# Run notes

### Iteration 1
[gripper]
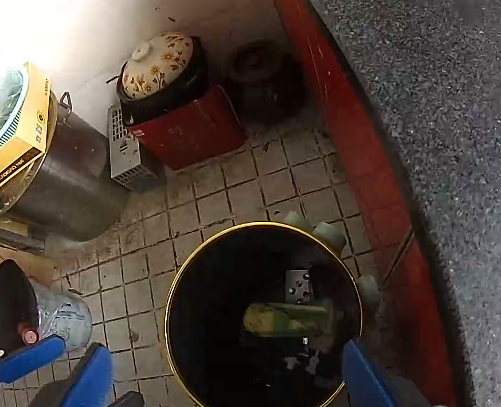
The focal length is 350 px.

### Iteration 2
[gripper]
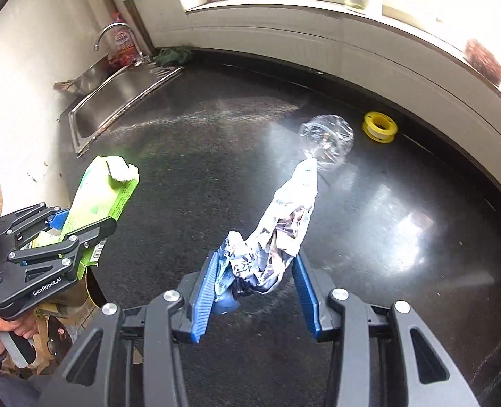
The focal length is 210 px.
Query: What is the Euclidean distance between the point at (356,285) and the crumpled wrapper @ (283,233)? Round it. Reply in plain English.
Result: That's roughly 15cm.
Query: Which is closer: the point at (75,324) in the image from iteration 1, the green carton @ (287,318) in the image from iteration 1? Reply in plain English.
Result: The green carton @ (287,318) in the image from iteration 1, I think.
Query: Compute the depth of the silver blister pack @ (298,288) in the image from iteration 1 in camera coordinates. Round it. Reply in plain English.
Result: 58cm, roughly.
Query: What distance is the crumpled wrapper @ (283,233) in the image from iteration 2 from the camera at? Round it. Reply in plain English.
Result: Roughly 12cm from the viewpoint.
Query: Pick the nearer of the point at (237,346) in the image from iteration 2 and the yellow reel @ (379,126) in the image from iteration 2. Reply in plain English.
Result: The point at (237,346) in the image from iteration 2 is nearer the lens.
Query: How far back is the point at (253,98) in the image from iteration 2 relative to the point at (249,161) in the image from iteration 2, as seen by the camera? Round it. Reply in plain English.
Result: It's 7cm deeper.
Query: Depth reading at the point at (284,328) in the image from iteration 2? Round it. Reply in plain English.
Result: 20cm.
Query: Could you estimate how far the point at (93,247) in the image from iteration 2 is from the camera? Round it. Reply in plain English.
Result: I'd say 14cm.
